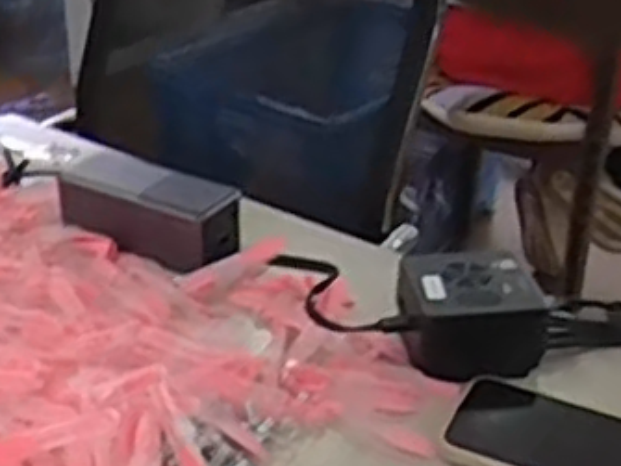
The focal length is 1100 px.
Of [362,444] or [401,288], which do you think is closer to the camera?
[362,444]

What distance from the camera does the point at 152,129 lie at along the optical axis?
176.5cm

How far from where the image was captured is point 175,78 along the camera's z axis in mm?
1776

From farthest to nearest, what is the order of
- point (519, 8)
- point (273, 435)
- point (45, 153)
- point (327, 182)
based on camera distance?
point (327, 182), point (519, 8), point (45, 153), point (273, 435)

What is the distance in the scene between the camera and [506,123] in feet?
5.396

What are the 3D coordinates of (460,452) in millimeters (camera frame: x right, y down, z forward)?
(79, 115, 577)

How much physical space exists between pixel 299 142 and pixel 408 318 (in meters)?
1.179

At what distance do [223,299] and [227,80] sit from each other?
115.5 cm

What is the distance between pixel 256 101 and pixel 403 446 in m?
1.277

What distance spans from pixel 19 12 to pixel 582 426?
2373 mm

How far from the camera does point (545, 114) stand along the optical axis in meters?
1.627

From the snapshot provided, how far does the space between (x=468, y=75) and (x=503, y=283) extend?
1067 millimetres

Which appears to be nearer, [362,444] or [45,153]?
[362,444]

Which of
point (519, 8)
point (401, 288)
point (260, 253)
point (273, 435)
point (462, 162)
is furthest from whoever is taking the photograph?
point (462, 162)

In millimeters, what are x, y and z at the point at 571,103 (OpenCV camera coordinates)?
(377, -187, 1602)

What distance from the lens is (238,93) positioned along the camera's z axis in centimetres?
181.7

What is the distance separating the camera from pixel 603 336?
684mm

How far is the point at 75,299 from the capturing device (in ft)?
2.196

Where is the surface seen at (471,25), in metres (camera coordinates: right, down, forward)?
(0.226, -0.291, 1.558)

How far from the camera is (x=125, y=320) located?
66.3 centimetres

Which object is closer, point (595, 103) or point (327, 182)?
point (595, 103)

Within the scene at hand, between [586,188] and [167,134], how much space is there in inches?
26.10

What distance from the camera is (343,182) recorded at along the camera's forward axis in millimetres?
1824
